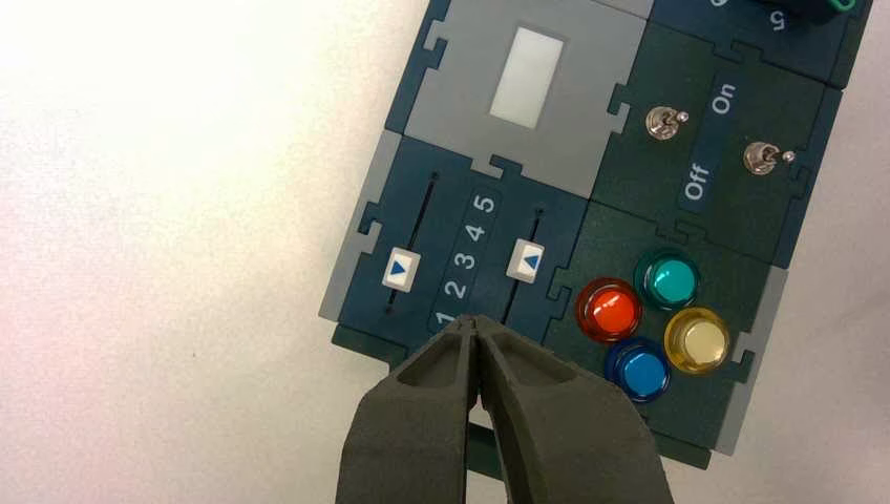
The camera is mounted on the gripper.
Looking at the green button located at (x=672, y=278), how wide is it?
Maybe 0.023 meters.
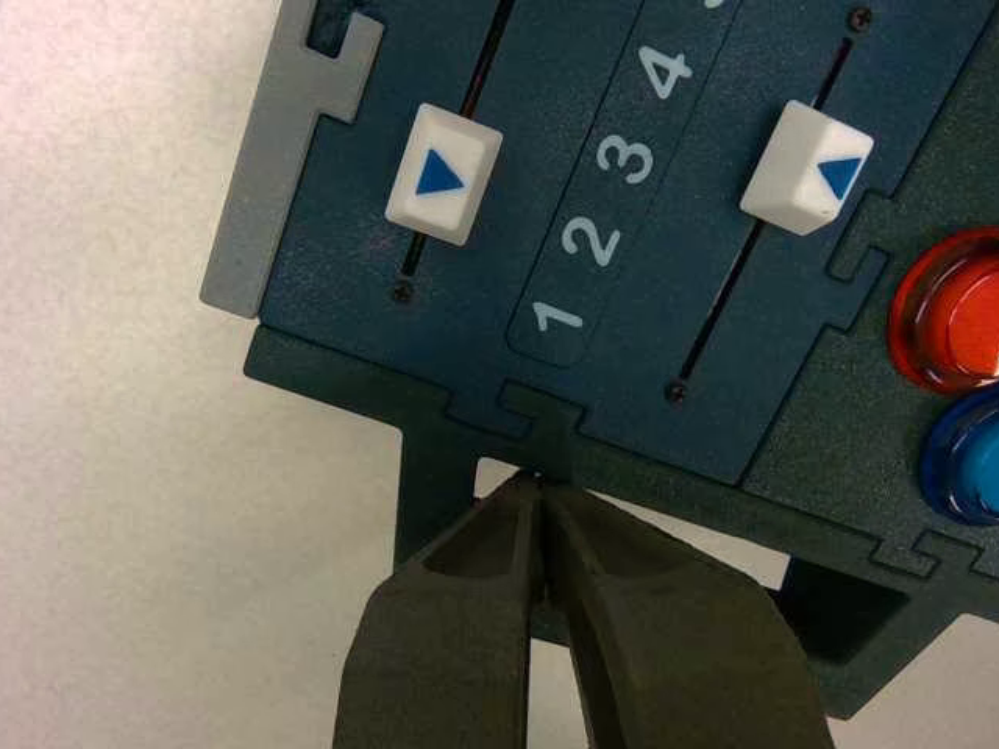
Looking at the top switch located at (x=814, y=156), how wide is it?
Maybe 0.015 meters.
